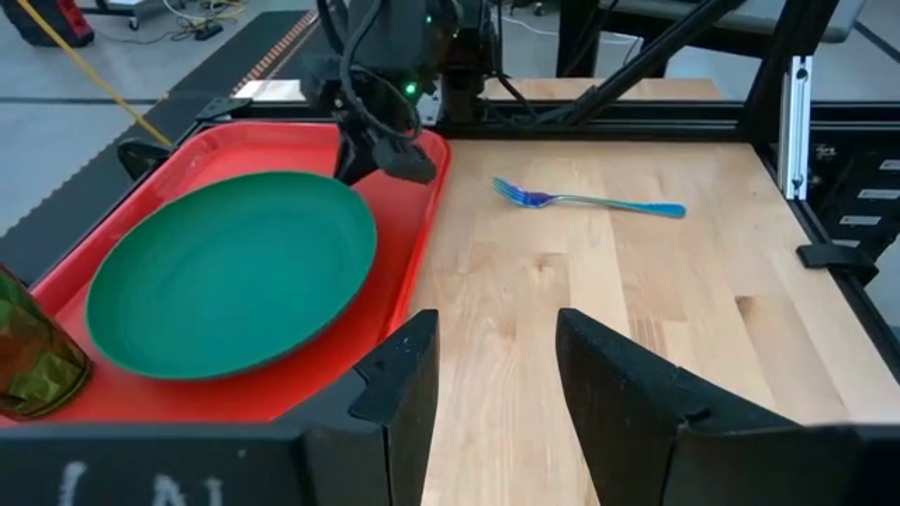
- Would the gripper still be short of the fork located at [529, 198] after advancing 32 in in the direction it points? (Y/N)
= N
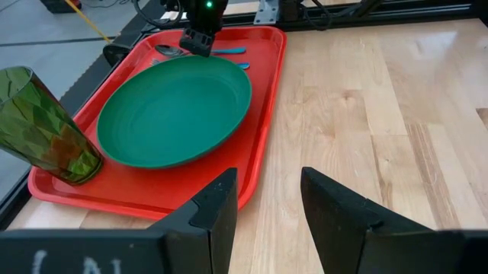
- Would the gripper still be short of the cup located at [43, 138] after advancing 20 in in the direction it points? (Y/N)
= N
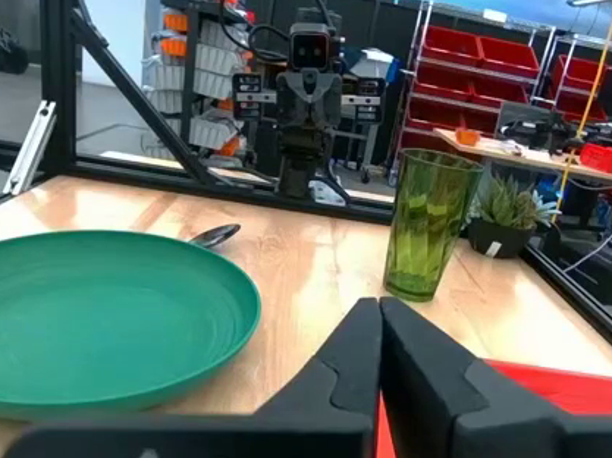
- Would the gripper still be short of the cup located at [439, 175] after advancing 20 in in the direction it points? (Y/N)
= N
